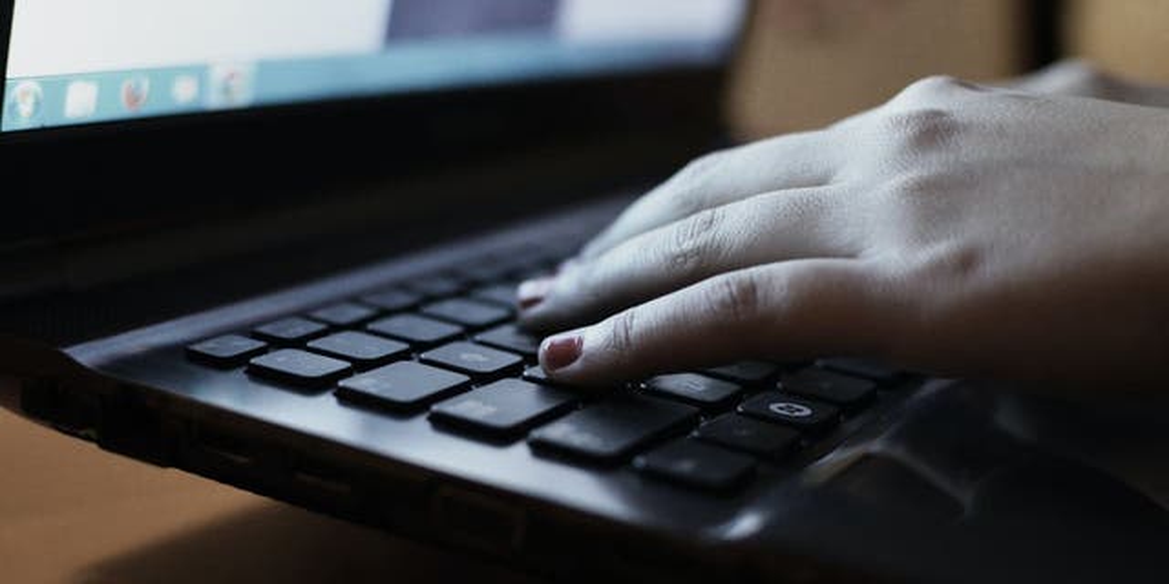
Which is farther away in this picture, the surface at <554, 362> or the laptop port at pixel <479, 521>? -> The surface at <554, 362>
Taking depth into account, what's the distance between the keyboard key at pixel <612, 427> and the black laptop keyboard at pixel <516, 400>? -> 1.9 cm
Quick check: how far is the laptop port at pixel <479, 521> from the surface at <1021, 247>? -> 10.5 cm
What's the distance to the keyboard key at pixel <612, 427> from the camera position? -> 30.2 cm
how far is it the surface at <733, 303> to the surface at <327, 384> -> 7.1 cm
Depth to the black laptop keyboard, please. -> 31.1 cm
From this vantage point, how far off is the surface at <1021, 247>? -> 31.4 cm
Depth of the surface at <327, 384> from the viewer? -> 31.7 cm
